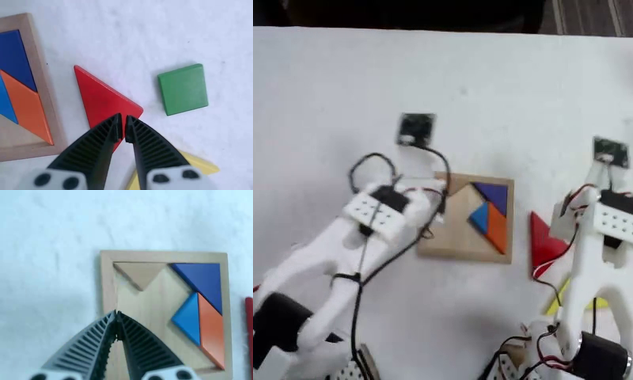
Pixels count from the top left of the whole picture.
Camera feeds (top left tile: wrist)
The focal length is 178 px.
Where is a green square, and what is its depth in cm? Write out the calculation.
Pixel: (183, 89)
Edge pixels: (161, 95), (205, 84)
Apparent size = √((205 - 161)² + (95 - 84)²) = 45 px
Actual size ≈ 3.6 cm
Distance from the camera = focal length · actual size / apparent size = 178 · 3.6 / 45 = 14.2 cm
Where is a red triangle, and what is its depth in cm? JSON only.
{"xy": [103, 99], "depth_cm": 14.9}
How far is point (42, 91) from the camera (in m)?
0.148
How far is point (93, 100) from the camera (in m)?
0.150
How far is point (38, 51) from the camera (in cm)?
14.3
